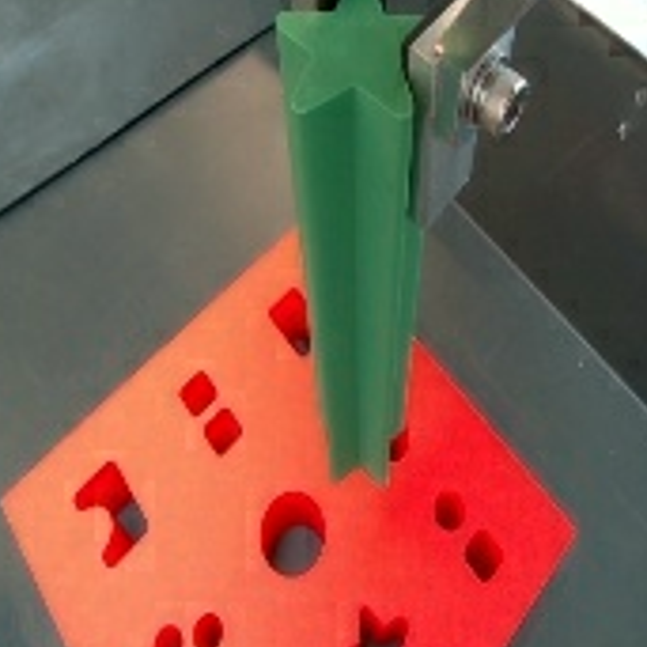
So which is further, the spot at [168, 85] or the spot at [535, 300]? The spot at [168, 85].
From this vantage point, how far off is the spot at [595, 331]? Approx. 42.1cm.
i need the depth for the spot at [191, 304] Approx. 45.1cm.
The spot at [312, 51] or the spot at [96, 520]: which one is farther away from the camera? The spot at [96, 520].
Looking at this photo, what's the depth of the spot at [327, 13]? Approx. 13.3cm.
